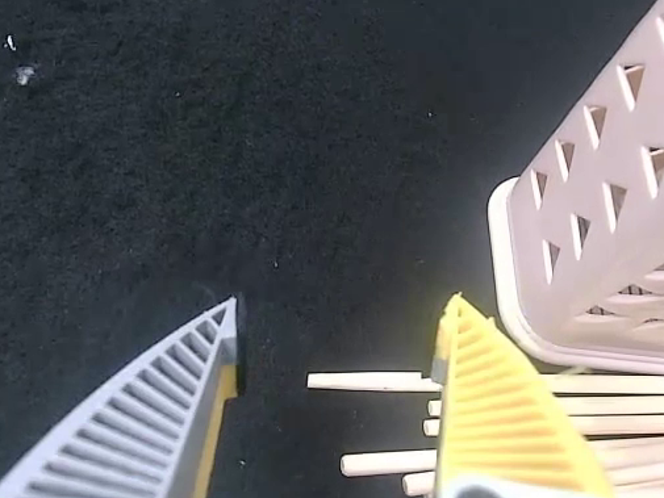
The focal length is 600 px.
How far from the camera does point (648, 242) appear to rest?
0.139 m

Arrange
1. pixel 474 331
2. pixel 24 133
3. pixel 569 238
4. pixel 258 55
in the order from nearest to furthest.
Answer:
pixel 474 331 < pixel 569 238 < pixel 24 133 < pixel 258 55

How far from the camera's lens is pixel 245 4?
25.7 centimetres

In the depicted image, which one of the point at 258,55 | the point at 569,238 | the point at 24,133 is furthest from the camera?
the point at 258,55

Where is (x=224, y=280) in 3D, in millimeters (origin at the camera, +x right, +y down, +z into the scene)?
(-35, 10, 195)

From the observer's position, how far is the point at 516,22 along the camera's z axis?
28.3cm

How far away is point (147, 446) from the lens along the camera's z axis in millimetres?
88

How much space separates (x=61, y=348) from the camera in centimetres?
17.6

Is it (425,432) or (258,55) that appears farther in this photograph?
(258,55)

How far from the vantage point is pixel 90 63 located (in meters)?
0.227

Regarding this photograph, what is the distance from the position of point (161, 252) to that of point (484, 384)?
12.5 cm

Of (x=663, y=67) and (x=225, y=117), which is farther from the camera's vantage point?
(x=225, y=117)

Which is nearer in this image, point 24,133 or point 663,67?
point 663,67

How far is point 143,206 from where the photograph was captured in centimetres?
20.3

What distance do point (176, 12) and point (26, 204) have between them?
0.106 m

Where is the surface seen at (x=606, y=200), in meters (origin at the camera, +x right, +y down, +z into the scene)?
(0.069, -0.012, 0.153)

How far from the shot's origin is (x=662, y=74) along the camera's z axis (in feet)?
0.454

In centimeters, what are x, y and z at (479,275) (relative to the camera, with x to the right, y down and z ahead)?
(5.2, 0.9, 21.3)

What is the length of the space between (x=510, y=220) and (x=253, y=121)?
102 mm

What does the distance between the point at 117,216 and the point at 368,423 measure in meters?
0.106

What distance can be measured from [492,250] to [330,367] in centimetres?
7.3

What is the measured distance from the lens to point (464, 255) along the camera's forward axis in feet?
0.711
